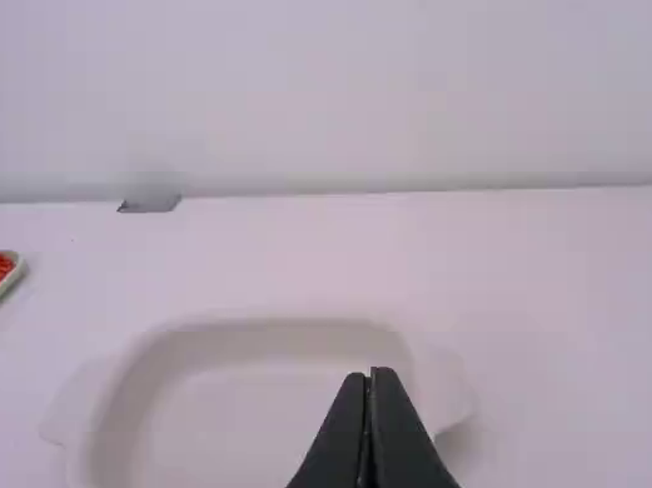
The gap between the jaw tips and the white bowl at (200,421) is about 0.260 m.
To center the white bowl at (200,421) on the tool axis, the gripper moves 0.108 m to the left and 0.180 m down.
